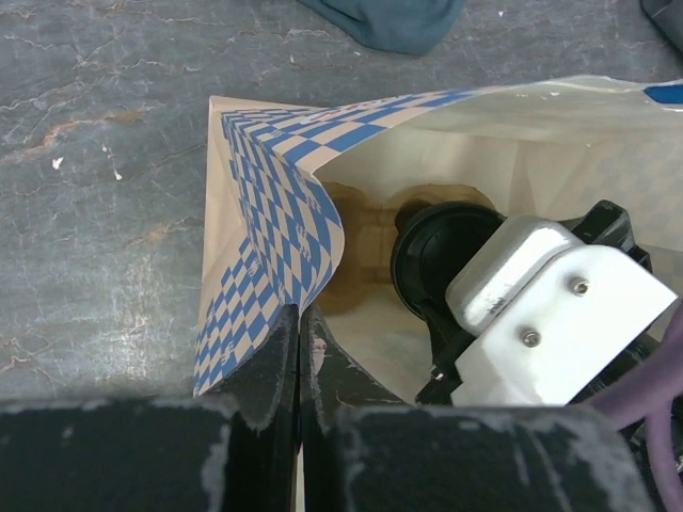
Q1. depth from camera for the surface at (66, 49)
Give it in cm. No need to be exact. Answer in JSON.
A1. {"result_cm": 35}

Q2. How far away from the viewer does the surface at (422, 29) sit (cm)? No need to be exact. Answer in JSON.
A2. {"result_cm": 41}

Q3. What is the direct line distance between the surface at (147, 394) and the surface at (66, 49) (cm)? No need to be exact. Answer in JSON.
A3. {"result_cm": 29}

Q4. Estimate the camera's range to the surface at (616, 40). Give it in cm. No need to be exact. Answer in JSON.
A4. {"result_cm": 48}

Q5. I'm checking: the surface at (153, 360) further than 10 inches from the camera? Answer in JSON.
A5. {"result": true}

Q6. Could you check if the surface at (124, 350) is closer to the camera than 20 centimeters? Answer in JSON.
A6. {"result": false}

